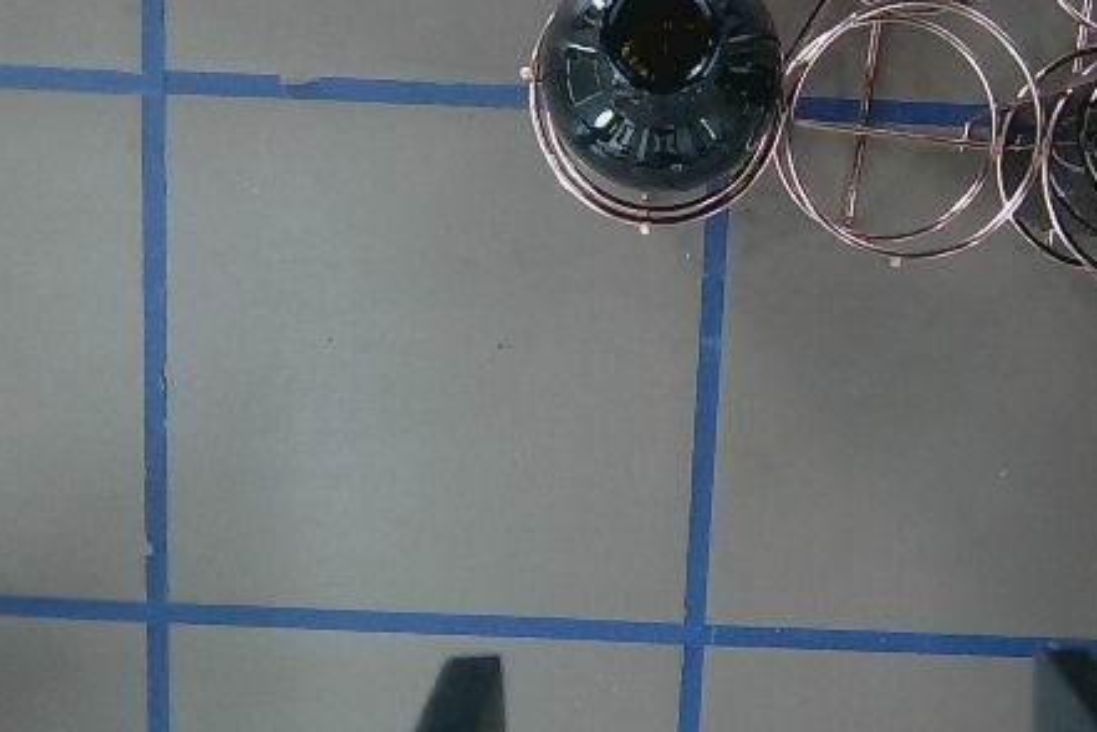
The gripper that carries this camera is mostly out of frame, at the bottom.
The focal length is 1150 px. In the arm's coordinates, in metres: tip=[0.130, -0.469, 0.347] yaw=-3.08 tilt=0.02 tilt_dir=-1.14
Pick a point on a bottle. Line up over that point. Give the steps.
Bottle: at (660, 63)
Spot straight below the gripper: (715, 347)
Offset right in the image ≈ -0.015 m
Offset up in the image ≈ 0.097 m
Image right, in the arm's axes = (cos(yaw), sin(yaw)) = (cos(-3.08), sin(-3.08)) = (-0.998, -0.062)
Image up, in the arm's axes = (-sin(yaw), cos(yaw)) = (0.062, -0.998)
Move = offset right * image right + offset up * image up = -0.015 * (-0.998, -0.062) + 0.097 * (0.062, -0.998) = (0.021, -0.096) m
Target = tip + move = (0.130, -0.469) + (0.021, -0.096) = (0.151, -0.565) m
Length of the move = sqrt(0.021^2 + (-0.096)^2) = 0.098 m
Lined up before moving (within 0.02 m)? 0.098 >= 0.02, so no
